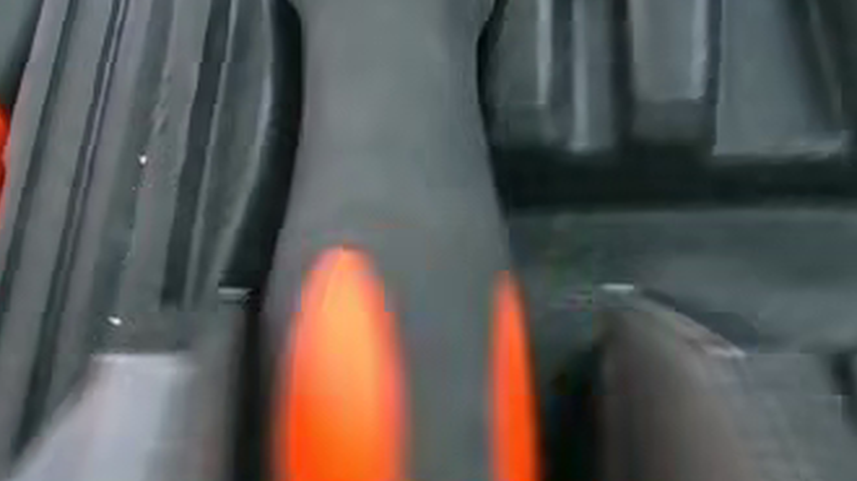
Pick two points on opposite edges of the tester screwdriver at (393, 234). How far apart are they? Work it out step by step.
Real size ≈ 1.9 cm
Opposite edges: (281, 234), (505, 234)
Apparent size = 505 − 281 = 224 px
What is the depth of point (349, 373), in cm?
7.9
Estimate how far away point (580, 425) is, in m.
0.090
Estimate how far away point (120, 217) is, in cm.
10.7
